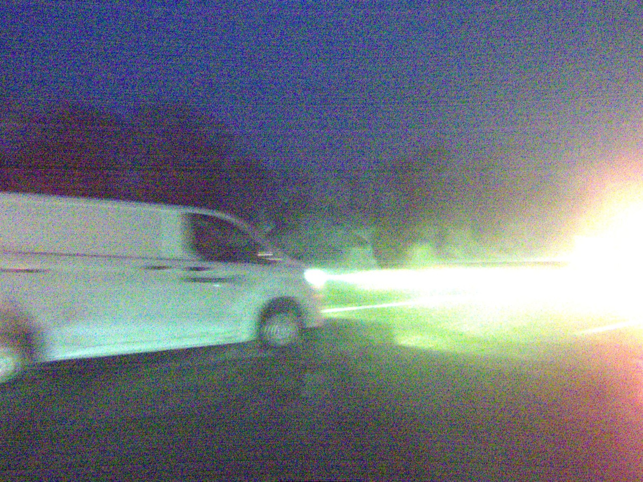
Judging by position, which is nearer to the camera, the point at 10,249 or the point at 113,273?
the point at 10,249

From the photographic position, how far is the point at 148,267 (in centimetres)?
474

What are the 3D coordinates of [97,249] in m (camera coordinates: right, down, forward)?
(-2.47, 0.09, 4.38)

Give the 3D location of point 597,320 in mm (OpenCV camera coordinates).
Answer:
(5373, 1492, 7670)

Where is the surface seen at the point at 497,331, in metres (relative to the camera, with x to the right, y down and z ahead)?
(3.03, 1.49, 6.78)

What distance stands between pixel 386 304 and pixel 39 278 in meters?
7.23

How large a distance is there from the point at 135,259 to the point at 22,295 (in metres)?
1.11

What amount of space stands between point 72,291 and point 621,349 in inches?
285

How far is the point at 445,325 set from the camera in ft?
23.2

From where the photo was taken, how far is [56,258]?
13.4 ft

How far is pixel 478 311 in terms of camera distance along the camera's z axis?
28.1 feet

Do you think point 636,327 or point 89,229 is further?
point 636,327

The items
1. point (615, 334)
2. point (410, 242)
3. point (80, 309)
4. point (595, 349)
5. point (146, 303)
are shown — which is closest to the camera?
point (80, 309)

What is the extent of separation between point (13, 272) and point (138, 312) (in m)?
1.22

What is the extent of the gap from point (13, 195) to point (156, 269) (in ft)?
5.17

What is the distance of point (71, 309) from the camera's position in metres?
4.13

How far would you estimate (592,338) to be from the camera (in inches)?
250

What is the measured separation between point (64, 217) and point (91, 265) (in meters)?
0.55

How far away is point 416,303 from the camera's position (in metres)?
9.71

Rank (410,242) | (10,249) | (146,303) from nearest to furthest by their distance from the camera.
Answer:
(10,249)
(146,303)
(410,242)

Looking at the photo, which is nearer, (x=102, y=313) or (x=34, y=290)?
(x=34, y=290)

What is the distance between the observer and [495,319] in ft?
25.9

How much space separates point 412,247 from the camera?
198ft
